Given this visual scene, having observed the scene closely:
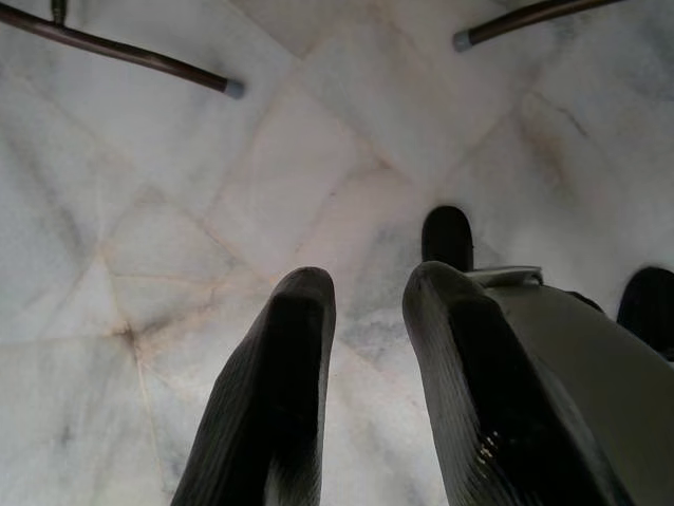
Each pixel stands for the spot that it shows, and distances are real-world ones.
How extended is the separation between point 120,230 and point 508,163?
0.618m

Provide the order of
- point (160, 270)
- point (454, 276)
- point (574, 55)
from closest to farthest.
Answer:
point (454, 276) < point (574, 55) < point (160, 270)

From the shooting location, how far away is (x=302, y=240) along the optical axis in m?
0.665

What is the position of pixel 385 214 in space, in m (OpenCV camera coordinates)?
(0.072, -0.057, 0.645)

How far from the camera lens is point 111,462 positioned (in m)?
0.740

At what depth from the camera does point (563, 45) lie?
0.600 meters

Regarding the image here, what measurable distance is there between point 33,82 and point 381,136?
0.588 meters

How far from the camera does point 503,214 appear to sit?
0.625m

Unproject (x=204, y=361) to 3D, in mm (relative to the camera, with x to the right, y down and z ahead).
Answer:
(-217, 178, 702)

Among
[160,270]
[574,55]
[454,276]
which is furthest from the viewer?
[160,270]

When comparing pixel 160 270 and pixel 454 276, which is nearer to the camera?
pixel 454 276

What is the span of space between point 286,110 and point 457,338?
63.9 centimetres

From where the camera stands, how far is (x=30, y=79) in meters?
0.716

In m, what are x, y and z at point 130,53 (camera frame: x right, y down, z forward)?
(-0.272, -0.264, 0.565)

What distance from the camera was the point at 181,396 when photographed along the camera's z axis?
0.713 meters

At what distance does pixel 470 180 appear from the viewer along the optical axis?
627mm

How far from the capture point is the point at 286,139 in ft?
2.156

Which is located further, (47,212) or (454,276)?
(47,212)

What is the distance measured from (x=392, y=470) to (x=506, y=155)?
0.509 metres

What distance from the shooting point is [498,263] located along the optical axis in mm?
629

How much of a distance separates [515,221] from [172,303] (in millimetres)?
550

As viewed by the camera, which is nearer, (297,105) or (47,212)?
(297,105)

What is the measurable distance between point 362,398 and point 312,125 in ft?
1.403
